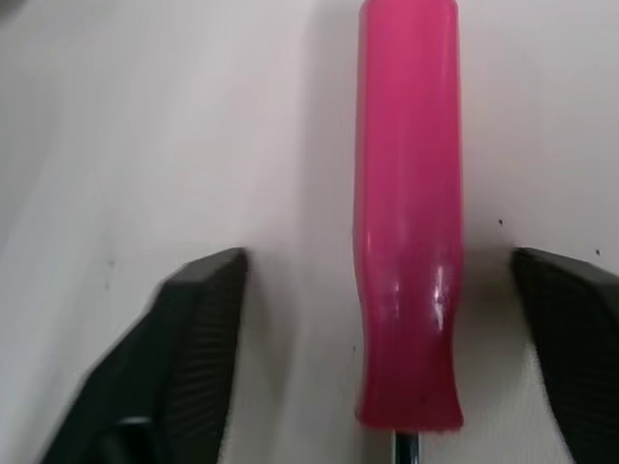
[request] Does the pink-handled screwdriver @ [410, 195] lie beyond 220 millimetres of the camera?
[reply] no
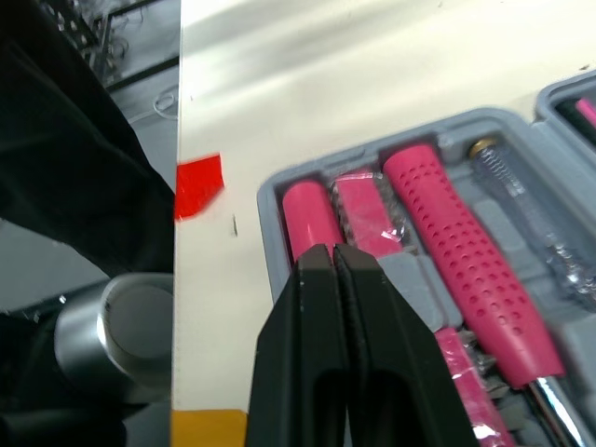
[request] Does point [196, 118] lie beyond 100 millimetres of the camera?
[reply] yes
